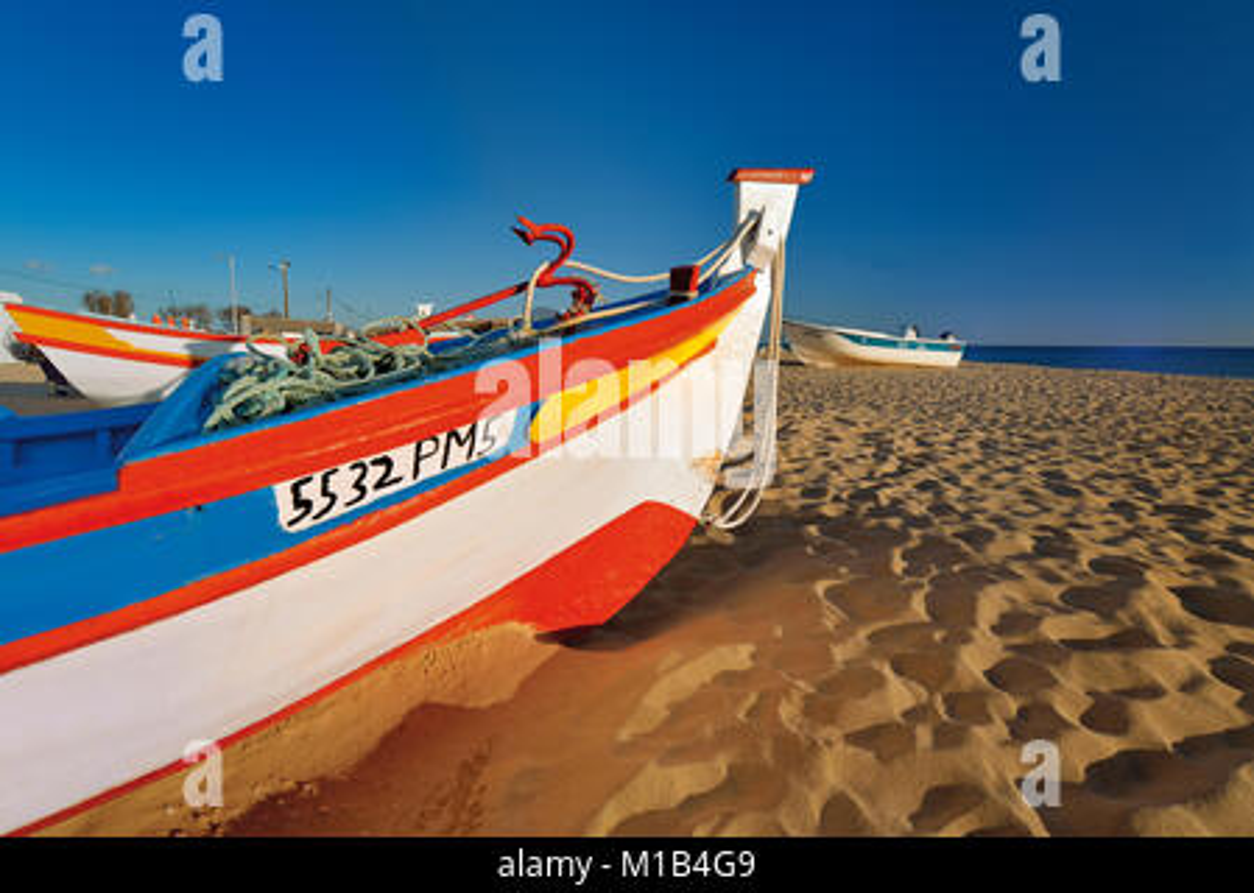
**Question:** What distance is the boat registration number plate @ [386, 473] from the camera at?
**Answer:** 1.63 meters

